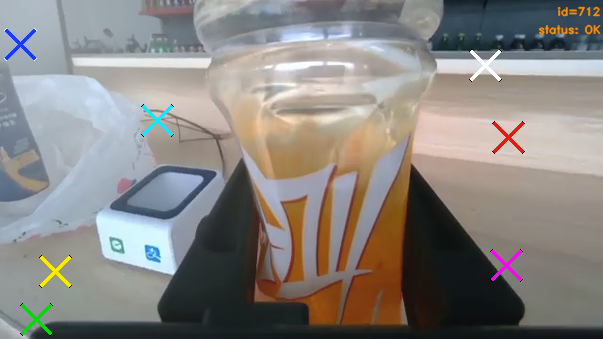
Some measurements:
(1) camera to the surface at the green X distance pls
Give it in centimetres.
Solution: I'd say 30.0 cm.
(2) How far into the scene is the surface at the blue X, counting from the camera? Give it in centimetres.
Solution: Its depth is about 69.0 cm.
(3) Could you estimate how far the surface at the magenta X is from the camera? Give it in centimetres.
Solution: I'd say 35.7 cm.
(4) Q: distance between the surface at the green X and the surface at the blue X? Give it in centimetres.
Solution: Around 69.0 cm, point to point.
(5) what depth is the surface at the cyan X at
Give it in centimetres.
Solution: I'd estimate 82.6 cm.
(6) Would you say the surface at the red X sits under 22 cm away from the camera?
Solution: no
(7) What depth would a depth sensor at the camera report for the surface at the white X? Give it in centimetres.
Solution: 38.8 cm.
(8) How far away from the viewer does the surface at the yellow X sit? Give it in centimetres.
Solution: Looks like 35.4 cm.
